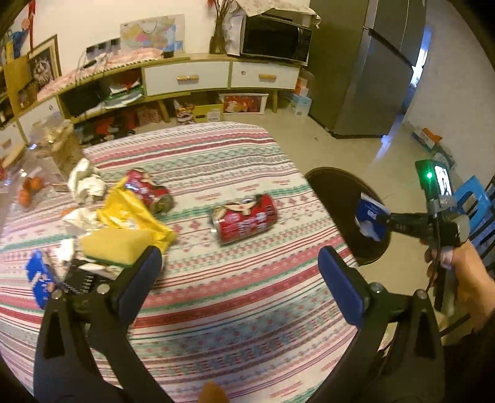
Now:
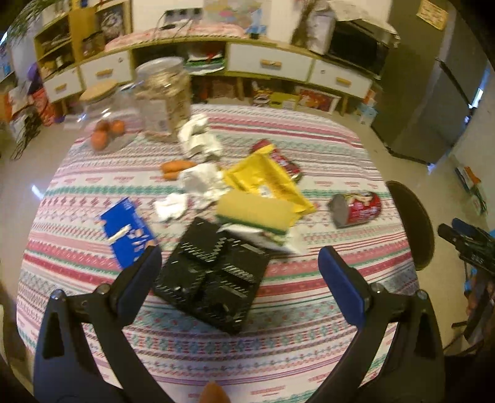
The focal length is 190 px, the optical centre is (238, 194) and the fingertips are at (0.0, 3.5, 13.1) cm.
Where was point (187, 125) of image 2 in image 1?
[73, 172]
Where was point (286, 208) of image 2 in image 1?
[131, 240]
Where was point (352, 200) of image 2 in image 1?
[223, 213]
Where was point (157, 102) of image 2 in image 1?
[48, 158]
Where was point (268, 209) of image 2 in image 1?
[112, 245]
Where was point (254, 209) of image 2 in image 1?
[103, 247]
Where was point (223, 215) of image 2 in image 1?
[88, 256]
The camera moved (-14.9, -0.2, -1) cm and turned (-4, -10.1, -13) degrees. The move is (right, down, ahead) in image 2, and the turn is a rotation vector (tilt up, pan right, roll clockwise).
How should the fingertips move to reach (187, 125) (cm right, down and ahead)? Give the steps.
Match in image 1: (73, 172)
Lens distortion: too large to triangulate
Depth: about 29.6 cm
Right of the camera: about -8.6 cm
Down from the camera: about -11.7 cm
Offset = (right, down, depth) - fingertips = (-8.6, -11.7, 29.6) - (0.0, 3.5, 13.1) = (-8.6, -15.2, 16.5) cm
Between the fingers? no
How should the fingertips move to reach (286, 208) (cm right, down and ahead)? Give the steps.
Match in image 1: (131, 240)
Lens distortion: too large to triangulate
Depth: about 21.5 cm
Right of the camera: about 5.6 cm
Down from the camera: about 1.5 cm
Offset = (right, down, depth) - fingertips = (5.6, 1.5, 21.5) - (0.0, 3.5, 13.1) = (5.6, -2.0, 8.4) cm
Between the fingers? no
